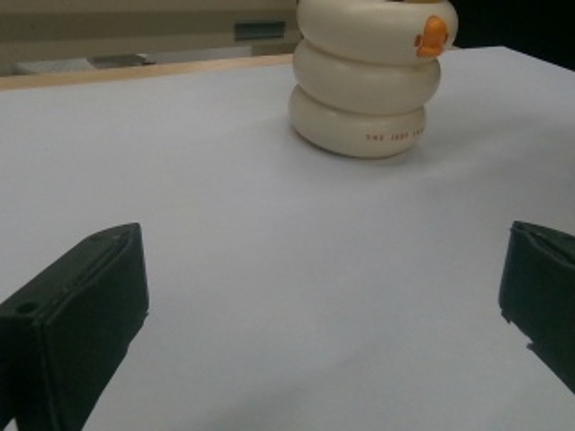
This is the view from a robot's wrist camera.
What depth does the camera see point (563, 74) at?
(A) 24.3 centimeters (B) 50.0 centimeters
(B)
What depth does the camera see point (295, 101) at?
(A) 41.0 centimeters (B) 28.3 centimeters
(B)
What depth does the camera see point (234, 76) at?
(A) 20.5 centimeters (B) 38.9 centimeters
(B)
What depth does the camera see point (99, 40) at?
(A) 123.1 centimeters (B) 209.6 centimeters
(A)
What depth does the camera see point (90, 97) at?
(A) 16.3 centimeters (B) 31.8 centimeters
(B)
What depth does the camera see point (11, 325) at?
(A) 10.8 centimeters (B) 5.6 centimeters
(B)
Can you tell how far point (557, 193) is from the camera?
(A) 51.4 centimeters (B) 13.9 centimeters (C) 26.7 centimeters (D) 7.2 centimeters
(C)
